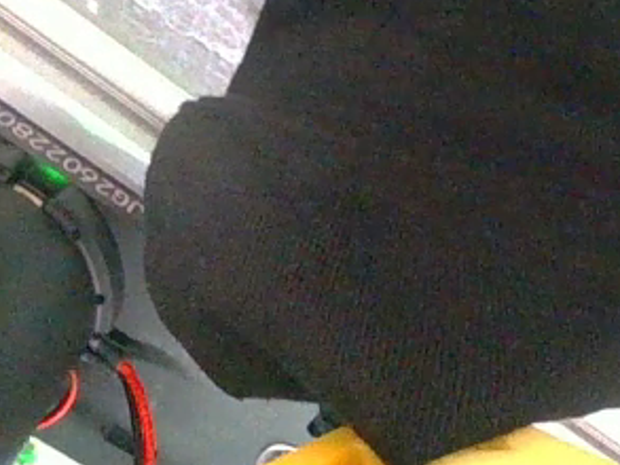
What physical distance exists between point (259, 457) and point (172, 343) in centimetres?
4.0

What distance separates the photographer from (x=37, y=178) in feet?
0.642

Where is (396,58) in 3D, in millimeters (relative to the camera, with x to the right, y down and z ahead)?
(18, -36, 170)

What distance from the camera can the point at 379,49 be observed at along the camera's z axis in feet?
0.558

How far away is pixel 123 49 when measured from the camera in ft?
0.616

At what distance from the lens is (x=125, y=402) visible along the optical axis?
0.226 meters

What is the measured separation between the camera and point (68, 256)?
0.191 m

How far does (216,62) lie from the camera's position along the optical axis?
0.612 ft

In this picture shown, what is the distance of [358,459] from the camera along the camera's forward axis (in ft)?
0.274

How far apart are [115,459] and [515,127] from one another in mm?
140

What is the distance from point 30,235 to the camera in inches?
7.20

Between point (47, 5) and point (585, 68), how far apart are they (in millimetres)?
118

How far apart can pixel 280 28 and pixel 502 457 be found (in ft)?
0.384

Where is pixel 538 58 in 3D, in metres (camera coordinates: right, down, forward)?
(0.049, -0.037, 0.171)

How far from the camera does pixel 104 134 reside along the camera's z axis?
0.198 m

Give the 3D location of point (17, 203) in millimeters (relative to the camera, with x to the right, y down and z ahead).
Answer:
(-62, -7, 187)
